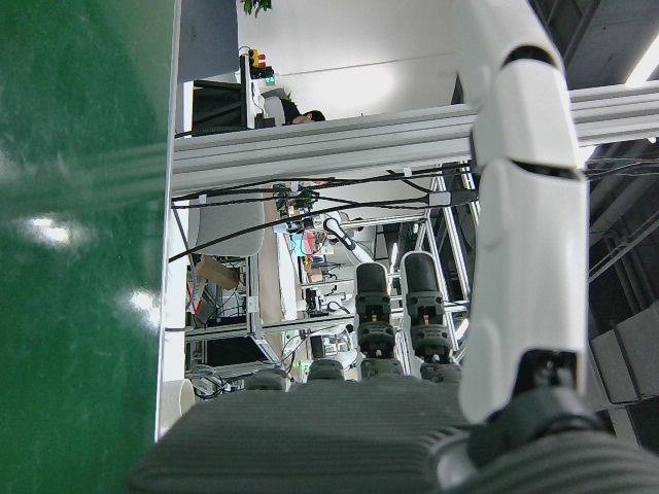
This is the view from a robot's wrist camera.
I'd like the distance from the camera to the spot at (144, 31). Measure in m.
0.343 meters

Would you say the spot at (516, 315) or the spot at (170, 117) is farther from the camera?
The spot at (170, 117)

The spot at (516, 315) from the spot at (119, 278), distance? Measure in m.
0.230 meters

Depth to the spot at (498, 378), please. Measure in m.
0.078 meters

